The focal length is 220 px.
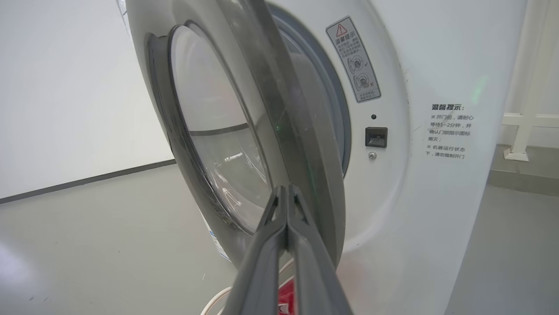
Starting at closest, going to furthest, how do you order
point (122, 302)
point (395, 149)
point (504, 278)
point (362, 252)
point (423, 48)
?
1. point (423, 48)
2. point (395, 149)
3. point (362, 252)
4. point (504, 278)
5. point (122, 302)

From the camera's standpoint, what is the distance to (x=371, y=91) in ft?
0.749

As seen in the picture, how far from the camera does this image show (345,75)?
0.781ft

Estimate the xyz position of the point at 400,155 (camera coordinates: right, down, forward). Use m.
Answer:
(0.134, -0.021, 0.233)

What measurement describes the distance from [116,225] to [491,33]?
151.9 centimetres

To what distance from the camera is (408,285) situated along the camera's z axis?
0.291 meters

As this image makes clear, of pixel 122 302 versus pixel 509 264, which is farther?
pixel 122 302

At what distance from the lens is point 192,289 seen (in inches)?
27.82

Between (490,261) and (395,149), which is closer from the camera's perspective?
(395,149)

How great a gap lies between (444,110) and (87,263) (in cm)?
132.5

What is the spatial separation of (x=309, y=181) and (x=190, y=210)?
3.822ft

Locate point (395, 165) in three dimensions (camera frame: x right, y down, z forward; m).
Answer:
(0.134, -0.011, 0.242)

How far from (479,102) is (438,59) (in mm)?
47

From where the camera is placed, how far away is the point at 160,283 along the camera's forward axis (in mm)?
751

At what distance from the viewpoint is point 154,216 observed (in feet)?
3.854

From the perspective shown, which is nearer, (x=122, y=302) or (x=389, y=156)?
(x=389, y=156)

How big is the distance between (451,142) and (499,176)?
3.194 ft

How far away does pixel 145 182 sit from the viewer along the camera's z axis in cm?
151.8

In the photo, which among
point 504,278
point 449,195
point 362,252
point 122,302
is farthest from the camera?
point 122,302

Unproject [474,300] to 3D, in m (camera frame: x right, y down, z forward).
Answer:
(0.488, 0.312, 0.505)

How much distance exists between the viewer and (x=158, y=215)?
1.173 m

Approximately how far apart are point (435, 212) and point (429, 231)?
28 millimetres

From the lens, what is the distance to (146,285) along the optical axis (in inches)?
29.81
